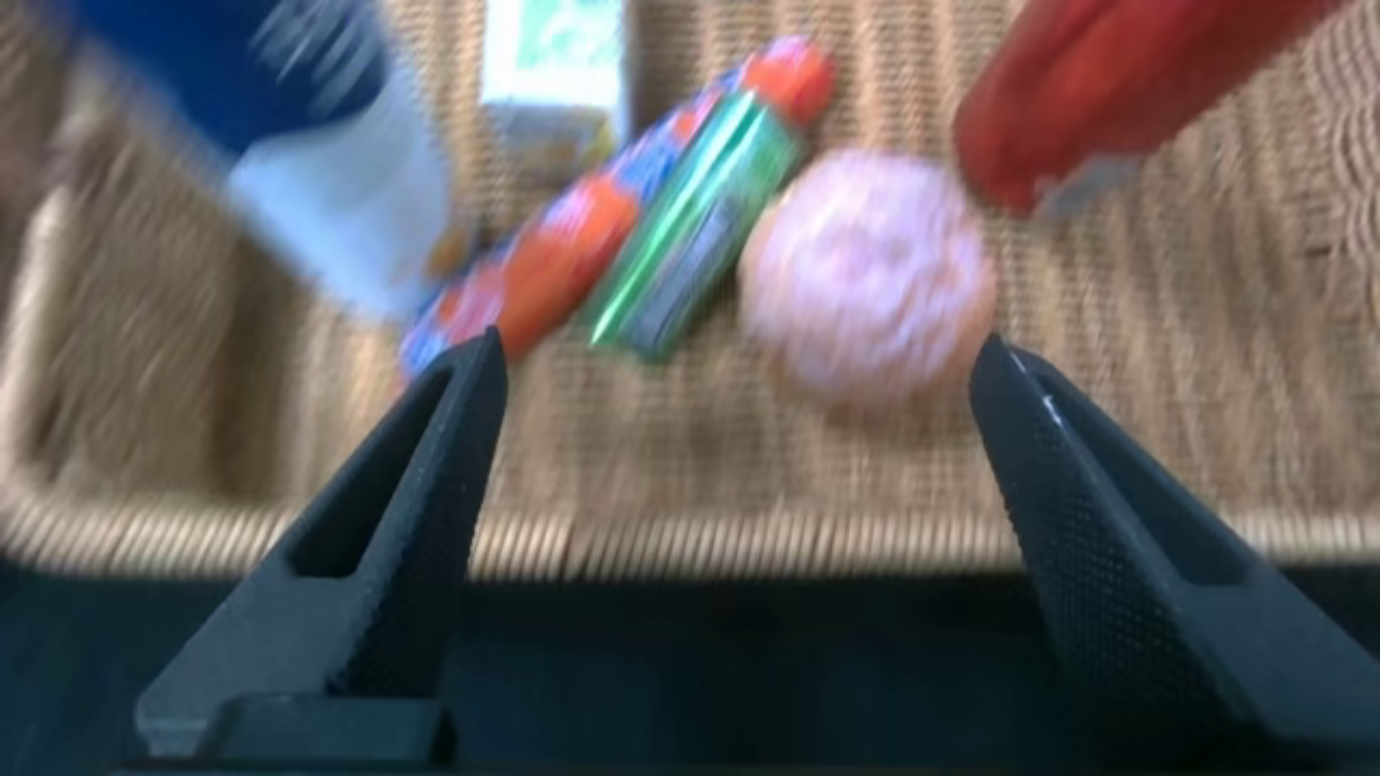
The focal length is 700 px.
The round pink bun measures 6.9 cm across.
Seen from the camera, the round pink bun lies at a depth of 17.9 cm.
